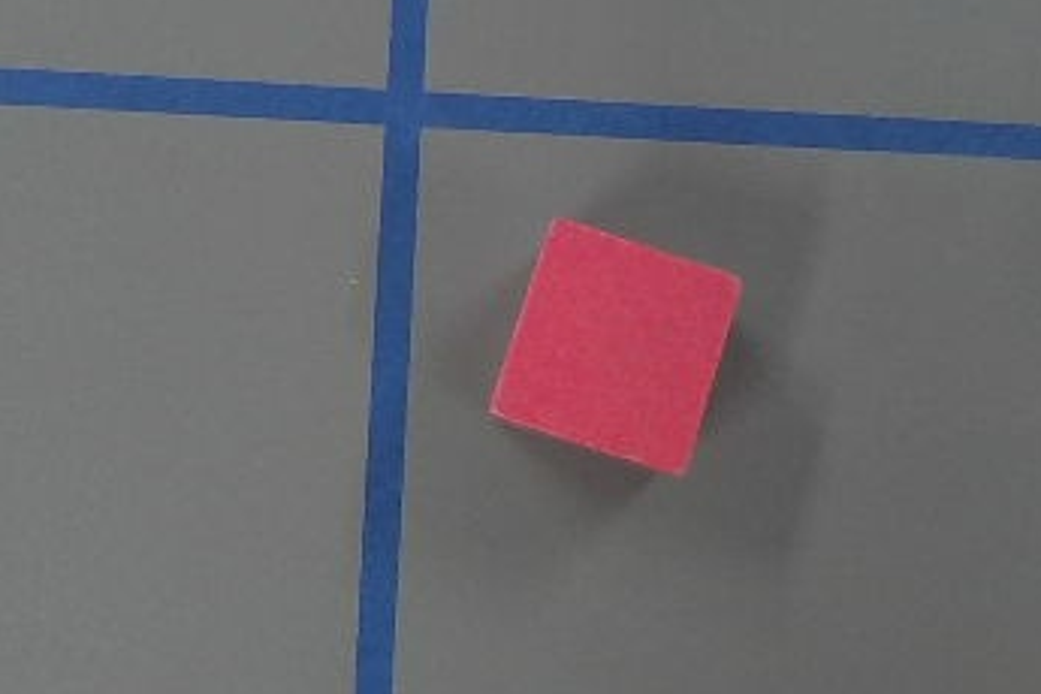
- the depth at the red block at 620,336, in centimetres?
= 33.7
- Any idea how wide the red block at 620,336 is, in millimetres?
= 50
